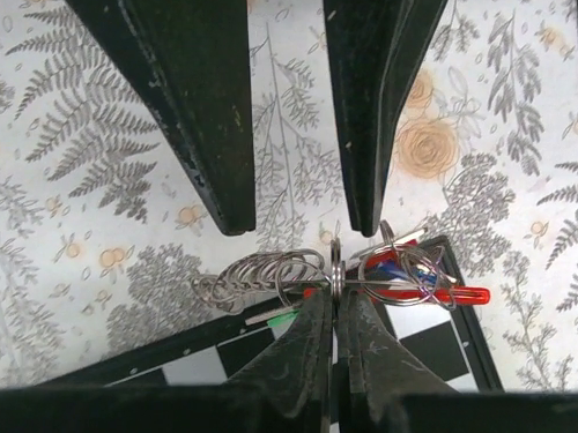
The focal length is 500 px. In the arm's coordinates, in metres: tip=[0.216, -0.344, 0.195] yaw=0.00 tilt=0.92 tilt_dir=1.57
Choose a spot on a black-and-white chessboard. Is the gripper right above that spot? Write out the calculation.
Black-and-white chessboard: pixel (199, 356)
Going straight down, the gripper lands at: (346, 281)
Offset right in the image ≈ -0.092 m
Offset up in the image ≈ -0.046 m
Image right, in the arm's axes = (cos(yaw), sin(yaw)) = (cos(0.00), sin(0.00)) = (1.000, 0.000)
Image up, in the arm's axes = (-sin(yaw), cos(yaw)) = (0.000, 1.000)
Move = offset right · image right + offset up · image up = -0.092 · (1.000, 0.000) + (-0.046) · (0.000, 1.000) = (-0.092, -0.046) m
Target = tip + move = (0.216, -0.344) + (-0.092, -0.046) = (0.124, -0.390) m
Distance to move = √((-0.092)² + (-0.046)²) = 0.103 m
Lined up (within 0.02 m)? 0.103 ≥ 0.02, so no
